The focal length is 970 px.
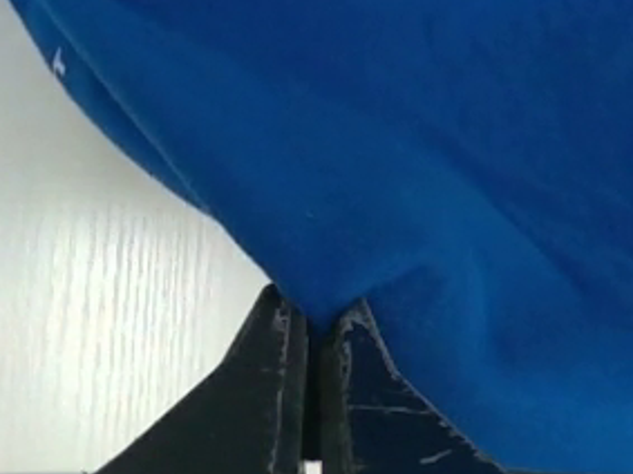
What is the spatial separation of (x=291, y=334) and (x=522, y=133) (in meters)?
0.159

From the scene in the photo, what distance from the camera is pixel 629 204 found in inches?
9.67

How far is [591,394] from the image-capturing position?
0.174 metres

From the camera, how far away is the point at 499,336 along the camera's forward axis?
0.171 m

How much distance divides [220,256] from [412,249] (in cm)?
16.8

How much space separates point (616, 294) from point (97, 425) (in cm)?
17.1

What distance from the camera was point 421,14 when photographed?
294 mm

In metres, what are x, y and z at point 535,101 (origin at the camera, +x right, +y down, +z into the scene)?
(0.063, -0.039, 0.278)

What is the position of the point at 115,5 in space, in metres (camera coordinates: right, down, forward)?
(-0.049, -0.057, 0.234)

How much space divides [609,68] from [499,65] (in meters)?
0.037

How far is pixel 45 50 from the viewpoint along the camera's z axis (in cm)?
26.1

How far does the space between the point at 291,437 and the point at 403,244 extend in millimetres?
64

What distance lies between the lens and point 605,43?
0.310m

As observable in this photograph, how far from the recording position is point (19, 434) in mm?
286

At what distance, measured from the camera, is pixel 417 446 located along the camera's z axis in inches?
3.44

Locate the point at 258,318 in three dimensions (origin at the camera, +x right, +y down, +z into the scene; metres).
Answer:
(-0.008, 0.011, 0.132)

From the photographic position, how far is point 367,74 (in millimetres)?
267

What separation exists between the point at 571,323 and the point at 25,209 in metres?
0.160
